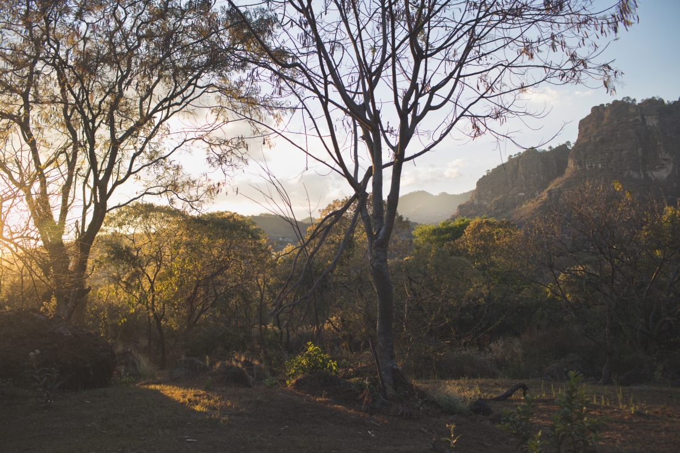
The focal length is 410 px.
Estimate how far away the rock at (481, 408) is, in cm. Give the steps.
Edges: (469, 406), (492, 411)
Physical size ~ 33.1 cm
Apparent size = sqrt((492 - 469)**2 + (411 - 406)**2) = 24 px
Depth = focal length * physical size / apparent size = 410 * 33.1 / 24 = 565.5 cm
